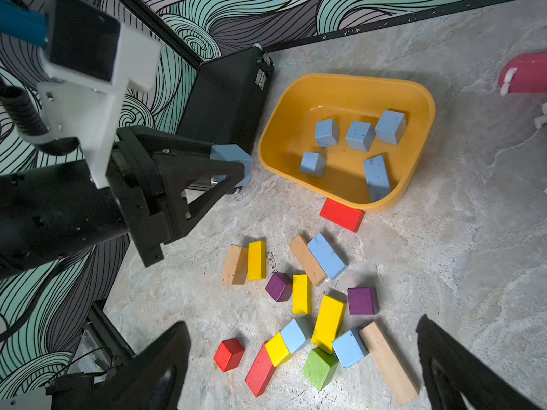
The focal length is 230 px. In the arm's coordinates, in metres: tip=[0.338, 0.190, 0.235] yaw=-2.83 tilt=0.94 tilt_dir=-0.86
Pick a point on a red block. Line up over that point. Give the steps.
Red block: pixel (347, 217)
Going straight down, the gripper lands at: (387, 312)
Gap right in the image ~ -0.035 m
Gap up in the image ~ 0.117 m
Image right, in the arm's axes = (cos(yaw), sin(yaw)) = (cos(-2.83), sin(-2.83)) = (-0.952, -0.307)
Image up, in the arm's axes = (-sin(yaw), cos(yaw)) = (0.307, -0.952)
Move = gap right * image right + gap up * image up = -0.035 * (-0.952, -0.307) + 0.117 * (0.307, -0.952) = (0.069, -0.101) m
New position = tip + move = (0.338, 0.190) + (0.069, -0.101) = (0.407, 0.089) m
Distance to move = sqrt(0.069**2 + (-0.101)**2) = 0.122 m
Lined up to begin with (within 0.02 m)? 0.122 >= 0.02, so no
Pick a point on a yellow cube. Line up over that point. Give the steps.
Yellow cube: pixel (331, 309)
Going straight down, the gripper lands at: (387, 312)
Gap right in the image ~ -0.066 m
Gap up in the image ~ 0.002 m
Image right, in the arm's axes = (cos(yaw), sin(yaw)) = (cos(-2.83), sin(-2.83)) = (-0.952, -0.307)
Image up, in the arm's axes = (-sin(yaw), cos(yaw)) = (0.307, -0.952)
Move = gap right * image right + gap up * image up = -0.066 * (-0.952, -0.307) + 0.002 * (0.307, -0.952) = (0.063, 0.018) m
New position = tip + move = (0.338, 0.190) + (0.063, 0.018) = (0.401, 0.208) m
Distance to move = sqrt(0.063**2 + 0.018**2) = 0.066 m
Lined up to begin with (within 0.02 m)? 0.066 >= 0.02, so no
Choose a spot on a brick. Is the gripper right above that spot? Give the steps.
Brick: pixel (261, 372)
Going straight down, the gripper lands at: (387, 312)
Gap right in the image ~ -0.178 m
Gap up in the image ~ -0.077 m
Image right, in the arm's axes = (cos(yaw), sin(yaw)) = (cos(-2.83), sin(-2.83)) = (-0.952, -0.307)
Image up, in the arm's axes = (-sin(yaw), cos(yaw)) = (0.307, -0.952)
Move = gap right * image right + gap up * image up = -0.178 * (-0.952, -0.307) + (-0.077) * (0.307, -0.952) = (0.146, 0.128) m
New position = tip + move = (0.338, 0.190) + (0.146, 0.128) = (0.484, 0.318) m
Distance to move = sqrt(0.146**2 + 0.128**2) = 0.194 m
Lined up (within 0.02 m)? 0.194 >= 0.02, so no
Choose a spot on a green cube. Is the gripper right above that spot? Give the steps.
Green cube: pixel (320, 366)
Going straight down, the gripper lands at: (387, 312)
Gap right in the image ~ -0.079 m
Gap up in the image ~ -0.056 m
Image right, in the arm's axes = (cos(yaw), sin(yaw)) = (cos(-2.83), sin(-2.83)) = (-0.952, -0.307)
Image up, in the arm's axes = (-sin(yaw), cos(yaw)) = (0.307, -0.952)
Move = gap right * image right + gap up * image up = -0.079 * (-0.952, -0.307) + (-0.056) * (0.307, -0.952) = (0.058, 0.078) m
New position = tip + move = (0.338, 0.190) + (0.058, 0.078) = (0.396, 0.268) m
Distance to move = sqrt(0.058**2 + 0.078**2) = 0.097 m
Lined up (within 0.02 m)? 0.097 >= 0.02, so no
